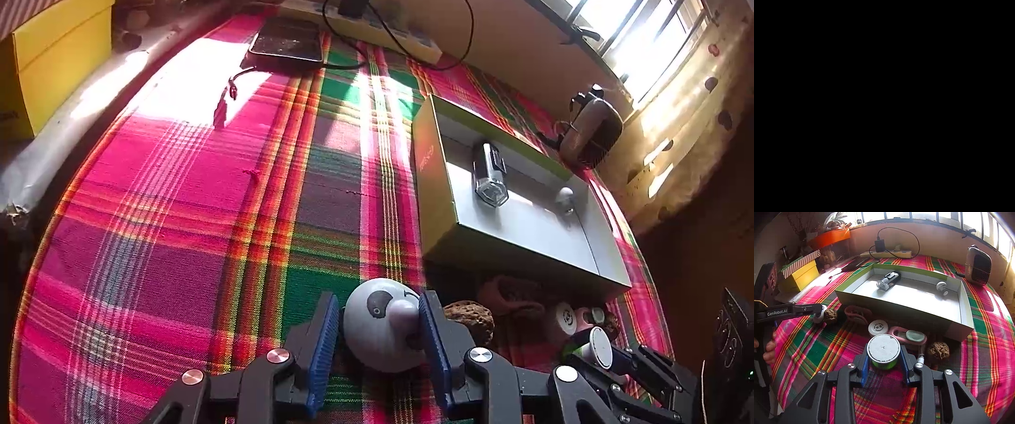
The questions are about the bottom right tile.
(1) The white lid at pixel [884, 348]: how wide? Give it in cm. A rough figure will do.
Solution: ~3 centimeters.
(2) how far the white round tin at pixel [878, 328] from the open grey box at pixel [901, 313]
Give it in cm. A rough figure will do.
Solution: ~4 centimeters.
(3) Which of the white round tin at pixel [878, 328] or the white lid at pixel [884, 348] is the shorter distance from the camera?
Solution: The white lid.
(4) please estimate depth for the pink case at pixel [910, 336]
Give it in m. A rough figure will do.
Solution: ~0.11 meters.
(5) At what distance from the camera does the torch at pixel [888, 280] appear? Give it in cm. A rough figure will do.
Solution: ~21 centimeters.
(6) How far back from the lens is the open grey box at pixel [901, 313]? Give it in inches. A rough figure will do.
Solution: ~5 inches.
